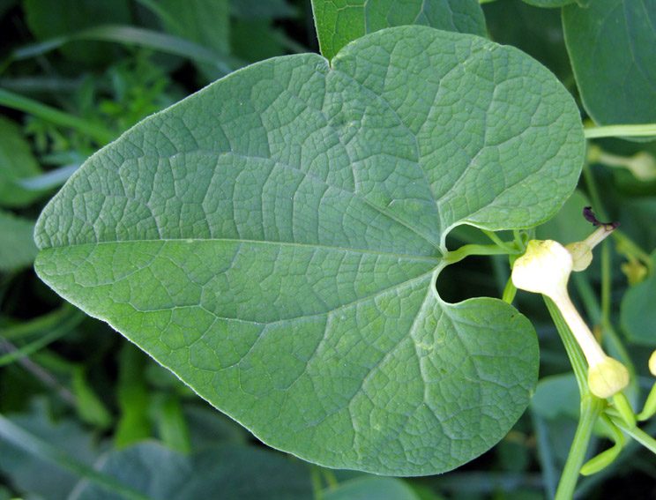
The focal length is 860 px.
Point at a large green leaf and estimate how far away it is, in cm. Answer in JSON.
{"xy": [327, 242], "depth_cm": 14.1}
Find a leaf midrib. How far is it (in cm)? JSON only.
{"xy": [251, 242], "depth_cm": 13.9}
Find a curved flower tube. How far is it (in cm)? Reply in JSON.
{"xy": [552, 284], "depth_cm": 13.2}
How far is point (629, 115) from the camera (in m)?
0.168
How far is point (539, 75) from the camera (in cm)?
13.5
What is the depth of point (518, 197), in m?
0.137
